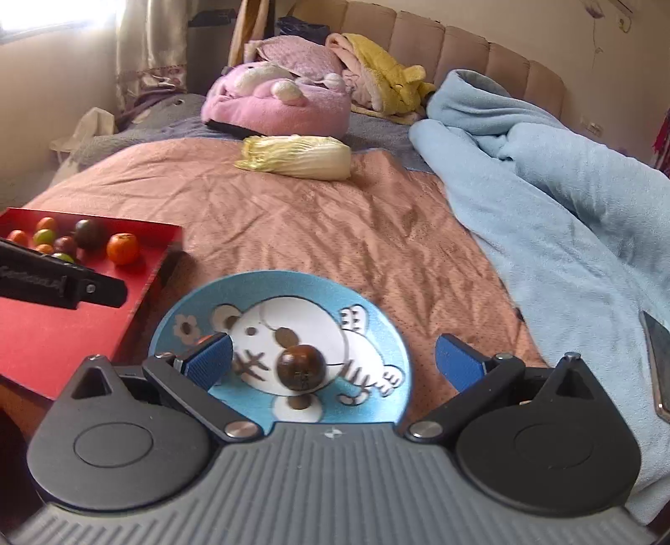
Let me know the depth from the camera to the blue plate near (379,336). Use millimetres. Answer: 267 millimetres
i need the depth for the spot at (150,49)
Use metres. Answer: 1.080 metres
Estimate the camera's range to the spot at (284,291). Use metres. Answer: 0.303 metres
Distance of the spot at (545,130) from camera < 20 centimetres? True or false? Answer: False
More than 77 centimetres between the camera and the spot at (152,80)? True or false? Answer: True
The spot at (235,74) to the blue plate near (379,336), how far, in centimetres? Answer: 72.6 centimetres
